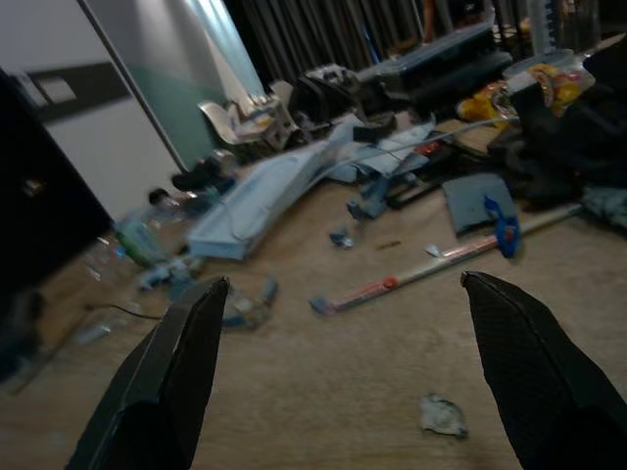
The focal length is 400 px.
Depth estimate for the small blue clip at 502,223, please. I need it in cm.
29.9 cm.
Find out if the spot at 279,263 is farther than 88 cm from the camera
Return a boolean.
False
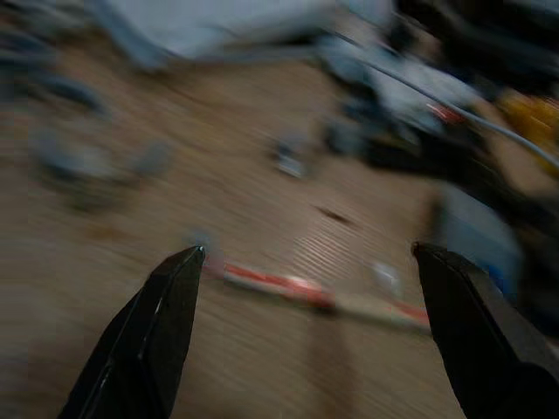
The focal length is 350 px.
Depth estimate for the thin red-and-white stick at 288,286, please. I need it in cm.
16.2 cm.
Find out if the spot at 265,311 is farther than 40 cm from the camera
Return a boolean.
False
